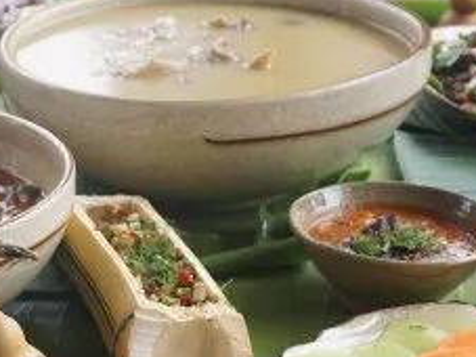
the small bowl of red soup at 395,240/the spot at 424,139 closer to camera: The small bowl of red soup at 395,240
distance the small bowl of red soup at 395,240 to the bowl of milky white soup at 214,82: 0.19 m
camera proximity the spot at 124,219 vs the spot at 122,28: The spot at 124,219
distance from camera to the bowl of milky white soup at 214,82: 1.22 m
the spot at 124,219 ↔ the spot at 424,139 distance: 0.32 m
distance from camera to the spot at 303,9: 1.34 m
